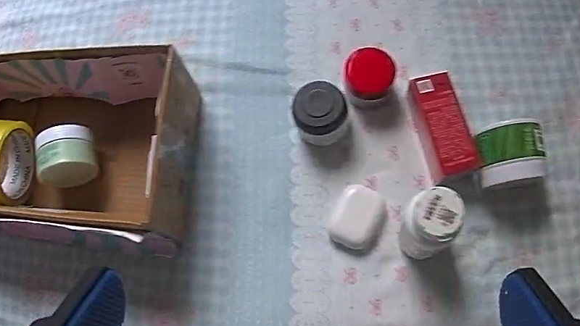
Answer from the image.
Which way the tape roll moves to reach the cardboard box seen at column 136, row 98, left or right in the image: right.
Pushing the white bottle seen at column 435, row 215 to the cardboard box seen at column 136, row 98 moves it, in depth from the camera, farther
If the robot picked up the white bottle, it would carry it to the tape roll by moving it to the left in the frame.
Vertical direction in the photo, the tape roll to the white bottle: down.
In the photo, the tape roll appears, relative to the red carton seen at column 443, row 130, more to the left.
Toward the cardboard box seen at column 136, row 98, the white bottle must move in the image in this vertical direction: up.
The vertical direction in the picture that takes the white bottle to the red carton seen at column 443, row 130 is up.
